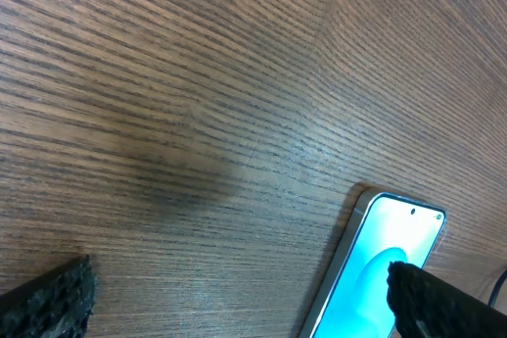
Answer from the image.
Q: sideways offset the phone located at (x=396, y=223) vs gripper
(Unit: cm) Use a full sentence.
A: The left-right offset of the phone located at (x=396, y=223) with respect to the end effector is 7.5 cm to the right.
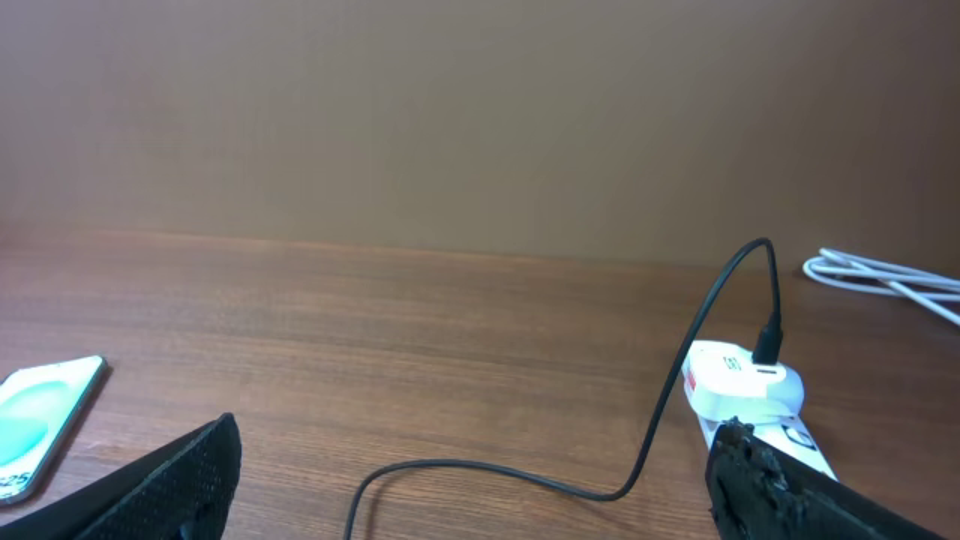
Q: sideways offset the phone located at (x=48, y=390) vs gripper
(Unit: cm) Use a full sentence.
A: The left-right offset of the phone located at (x=48, y=390) with respect to the end effector is 33.3 cm to the left.
